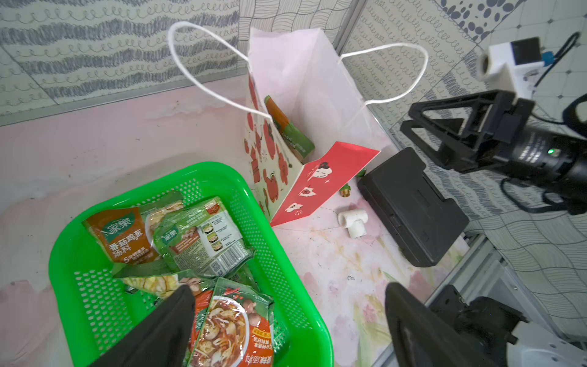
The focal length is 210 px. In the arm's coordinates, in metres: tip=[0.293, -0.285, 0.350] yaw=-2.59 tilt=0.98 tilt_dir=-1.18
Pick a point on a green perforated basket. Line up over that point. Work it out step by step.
Green perforated basket: pixel (279, 270)
Where the gripper would land: (250, 295)
Gap right in the image ~ 0.043 m
Gap up in the image ~ 0.034 m
Image right, in the arm's axes = (cos(yaw), sin(yaw)) = (cos(-2.59), sin(-2.59)) = (-0.852, -0.524)
Image up, in the arm's axes = (-sin(yaw), cos(yaw)) = (0.524, -0.852)
Move = gap right * image right + gap up * image up = 0.043 * (-0.852, -0.524) + 0.034 * (0.524, -0.852) = (-0.019, -0.052) m
New position = tip + move = (0.293, -0.285) + (-0.019, -0.052) = (0.274, -0.337) m
Distance to move = sqrt((-0.019)**2 + (-0.052)**2) = 0.055 m
Already lined up (within 0.02 m)? 0.055 >= 0.02, so no
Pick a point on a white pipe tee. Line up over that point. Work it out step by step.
White pipe tee: pixel (352, 222)
Where the gripper would land: (250, 295)
Gap right in the image ~ 0.217 m
Gap up in the image ~ 0.133 m
Image right, in the arm's axes = (cos(yaw), sin(yaw)) = (cos(-2.59), sin(-2.59)) = (-0.852, -0.524)
Image up, in the arm's axes = (-sin(yaw), cos(yaw)) = (0.524, -0.852)
Move = gap right * image right + gap up * image up = 0.217 * (-0.852, -0.524) + 0.133 * (0.524, -0.852) = (-0.115, -0.227) m
New position = tip + move = (0.293, -0.285) + (-0.115, -0.227) = (0.178, -0.512) m
Distance to move = sqrt((-0.115)**2 + (-0.227)**2) = 0.254 m
Already lined up (within 0.02 m)? 0.254 >= 0.02, so no
